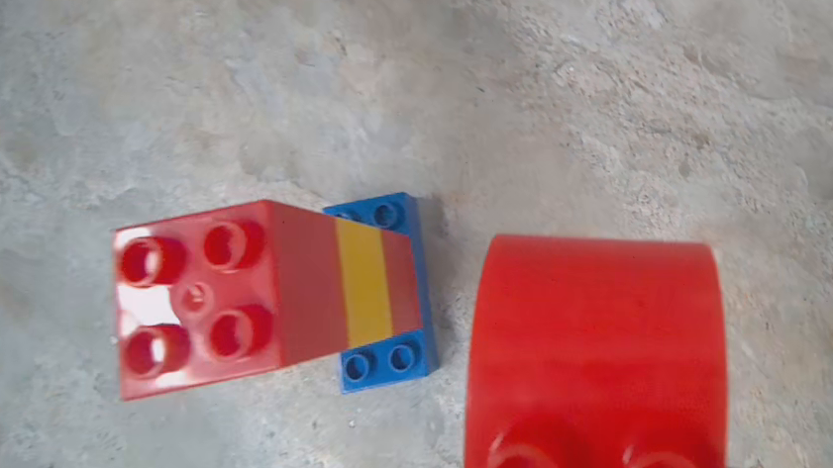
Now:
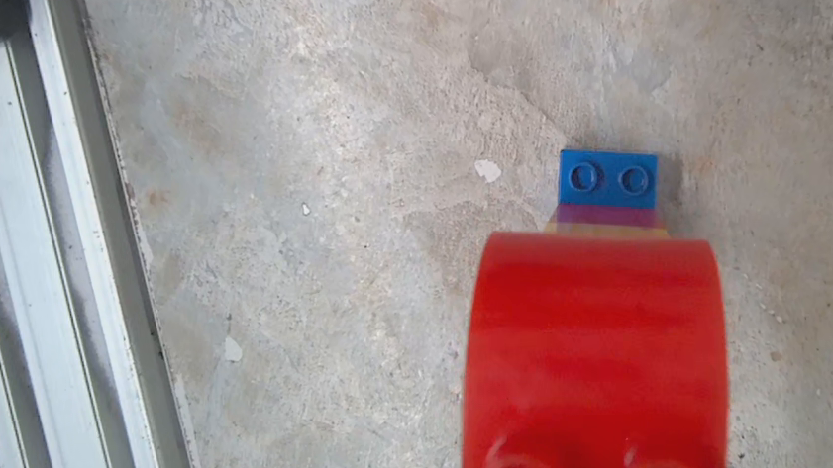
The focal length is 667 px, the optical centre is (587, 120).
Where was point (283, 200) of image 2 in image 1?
[90, 338]
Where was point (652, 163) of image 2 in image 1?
[403, 203]
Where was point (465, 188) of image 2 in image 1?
hidden
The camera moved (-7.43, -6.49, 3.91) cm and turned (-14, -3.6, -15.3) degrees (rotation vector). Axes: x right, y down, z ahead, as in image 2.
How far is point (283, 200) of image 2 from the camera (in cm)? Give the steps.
In image 1: (90, 338)
Lens distortion: small, but non-square pixels can throw off triangulation
Depth by eye ≈ 24.1 cm
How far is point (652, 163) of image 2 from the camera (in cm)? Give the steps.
In image 1: (403, 203)
Lens distortion: small
Without the rotation = (403, 203) rotated by (14, 3.6, 15.3) degrees = (452, -5)
Parallax in x = 452 - 652 = -200 px
Pixels from centre = 452 - 587 = -135 px
Depth = (focal length * move right - pixels from centre * move ahead) / parallax = (667 * (-7.43) - (-135) * 3.91) / (-200) = (-4955.81 - (-527.85)) / (-200) = -4427.96 / (-200) = 22.1 cm
